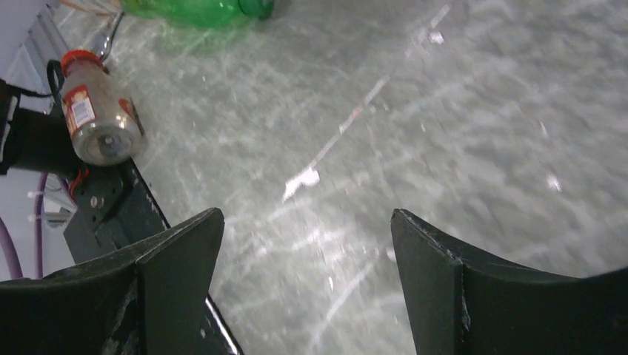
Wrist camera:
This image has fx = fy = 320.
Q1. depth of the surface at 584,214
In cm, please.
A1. The depth is 15.9 cm.

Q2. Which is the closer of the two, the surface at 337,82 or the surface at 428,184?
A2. Looks like the surface at 428,184.

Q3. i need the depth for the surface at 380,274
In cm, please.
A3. About 20.0 cm from the camera.

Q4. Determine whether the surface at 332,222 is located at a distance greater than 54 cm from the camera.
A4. no

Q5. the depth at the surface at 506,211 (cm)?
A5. Depth: 17.5 cm.

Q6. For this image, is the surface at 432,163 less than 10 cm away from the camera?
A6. no

